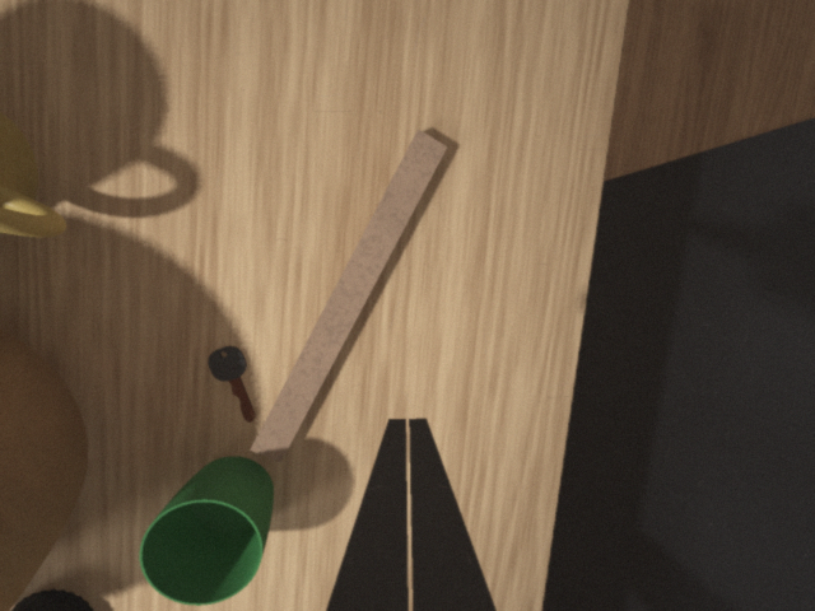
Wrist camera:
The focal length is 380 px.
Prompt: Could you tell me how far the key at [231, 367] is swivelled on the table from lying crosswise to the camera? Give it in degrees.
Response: 73 deg

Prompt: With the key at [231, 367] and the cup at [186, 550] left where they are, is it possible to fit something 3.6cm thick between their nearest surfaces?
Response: No

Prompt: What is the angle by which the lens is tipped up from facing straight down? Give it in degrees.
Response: 11 deg

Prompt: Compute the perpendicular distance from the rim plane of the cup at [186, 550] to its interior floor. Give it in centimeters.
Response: 4.8cm

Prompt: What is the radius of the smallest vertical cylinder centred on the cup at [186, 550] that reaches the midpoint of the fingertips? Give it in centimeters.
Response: 13.3cm

